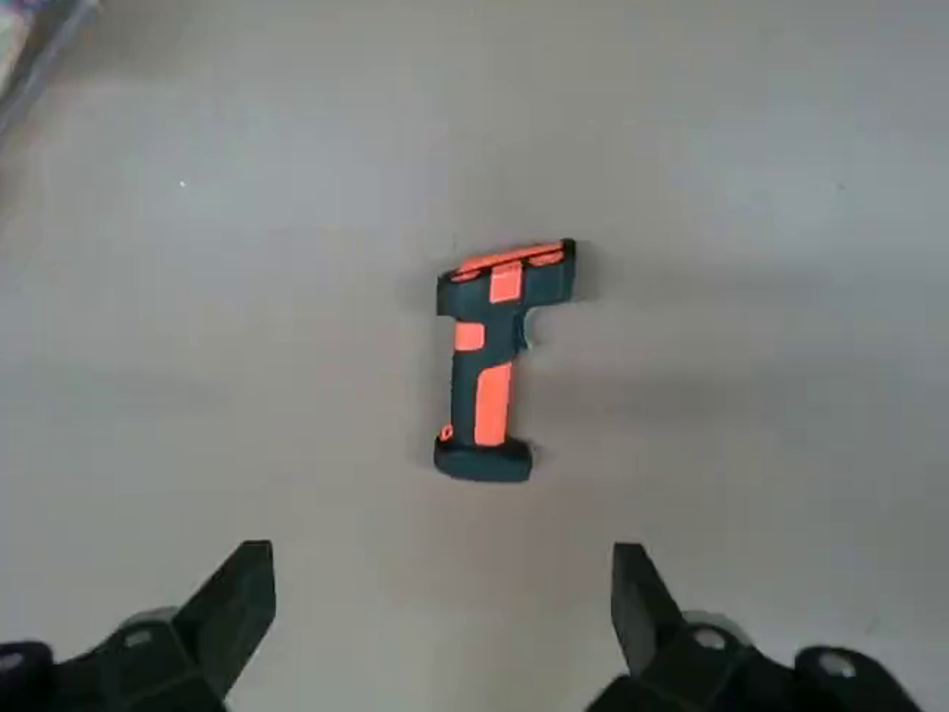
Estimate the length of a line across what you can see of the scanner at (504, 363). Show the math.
Real size: about 18.3 cm
Edges: (502, 481), (506, 249)
Size in pixels = sqrt((506 - 502)^2 + (481 - 249)^2) = 232 px
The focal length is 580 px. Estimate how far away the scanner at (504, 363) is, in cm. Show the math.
Distance from the camera = focal length * real size / size in pixels = 580 * 18.3 / 232 = 45.8 cm
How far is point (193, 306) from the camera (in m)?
0.457
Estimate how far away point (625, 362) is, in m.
0.464
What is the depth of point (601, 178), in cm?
43.1
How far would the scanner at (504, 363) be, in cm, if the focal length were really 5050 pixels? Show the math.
Distance from the camera = focal length * real size / size in pixels = 5050 * 18.3 / 232 = 398.3 cm
